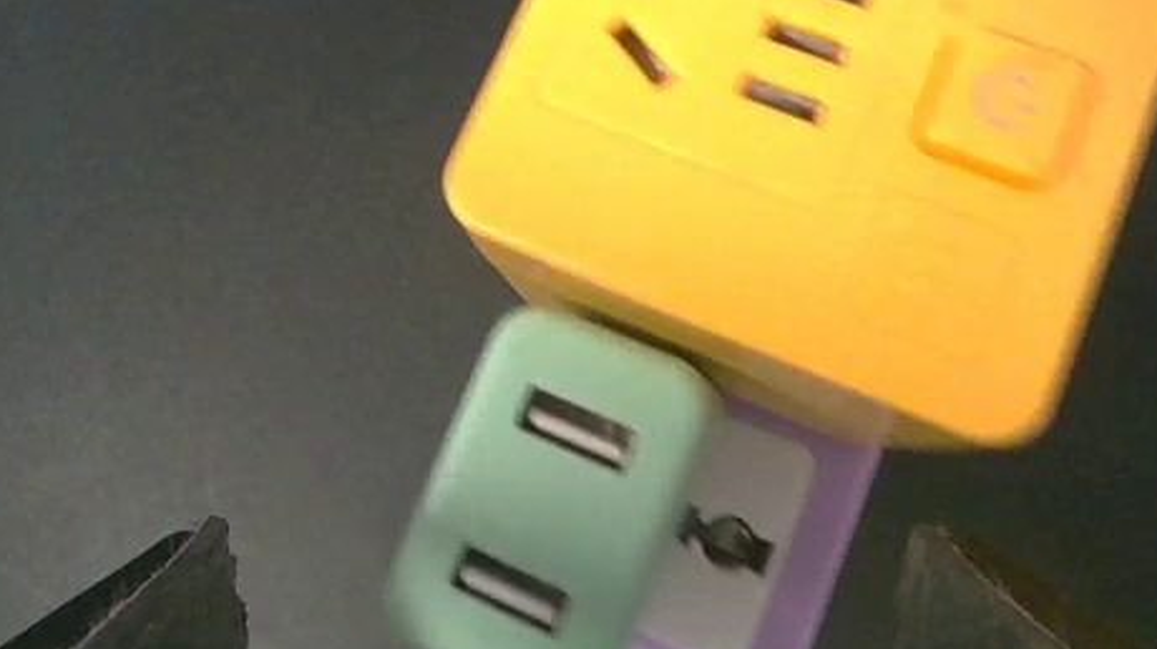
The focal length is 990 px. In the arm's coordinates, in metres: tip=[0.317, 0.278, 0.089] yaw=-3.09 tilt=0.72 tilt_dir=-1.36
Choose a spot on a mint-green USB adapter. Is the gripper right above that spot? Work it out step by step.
Mint-green USB adapter: at (547, 501)
Going straight down, the gripper lands at: (578, 576)
Error right in the picture ~ -0.003 m
Error up in the picture ~ 0.008 m
Picture right, in the arm's axes = (cos(yaw), sin(yaw)) = (cos(-3.09), sin(-3.09)) = (-0.999, -0.052)
Picture up, in the arm's axes = (-sin(yaw), cos(yaw)) = (0.052, -0.999)
Move = error right * picture right + error up * picture up = -0.003 * (-0.999, -0.052) + 0.008 * (0.052, -0.999) = (0.003, -0.008) m
Target = tip + move = (0.317, 0.278) + (0.003, -0.008) = (0.320, 0.270) m
Distance to move = sqrt(0.003**2 + (-0.008)**2) = 0.009 m
Lined up (within 0.02 m)? 0.009 < 0.02, so yes
